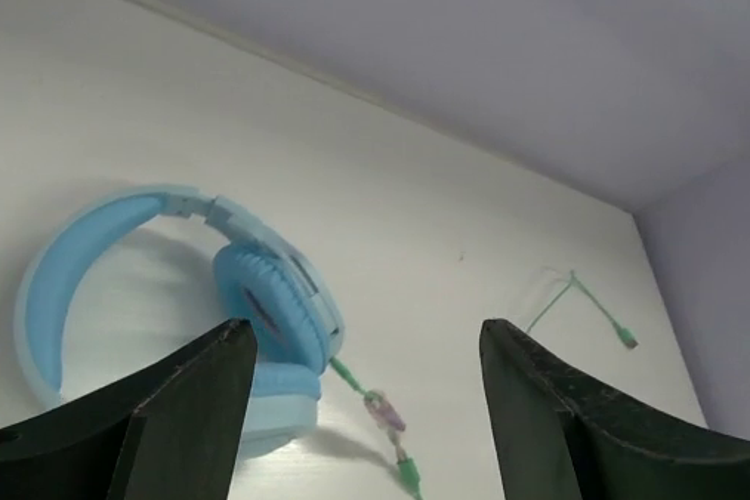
A lid slides in horizontally and hides the padded headband near [52, 278] only after hiding the headphones near [269, 286]. From which side of the image does it enter: left or right?

right

Using pixel coordinates with the origin at the top-left corner, does the padded headband near [52, 278] have a smaller x value than the headphones near [269, 286]?

yes

